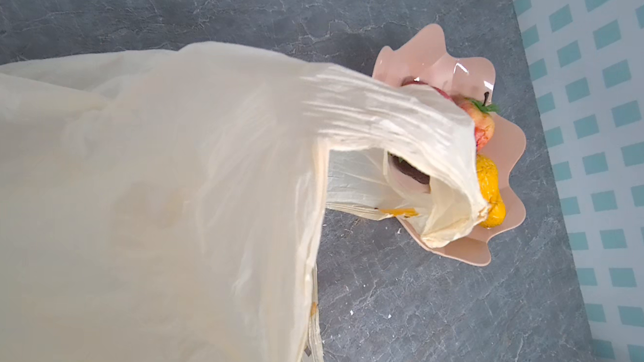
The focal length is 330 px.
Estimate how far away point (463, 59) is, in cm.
40.7
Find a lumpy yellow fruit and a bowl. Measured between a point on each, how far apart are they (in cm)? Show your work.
Lumpy yellow fruit: pixel (489, 182), depth ≈ 36.9 cm
Bowl: pixel (420, 62), depth ≈ 39.1 cm
Gap in the image plane ≈ 15.3 cm
Depth gap = 39.1 - 36.9 = 2.2 cm
Straight-line distance = √(gap in the image plane² + depth gap²) = √(15.3² + 2.2²) = 15.5 cm
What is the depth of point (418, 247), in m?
0.41
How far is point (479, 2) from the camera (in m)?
0.55
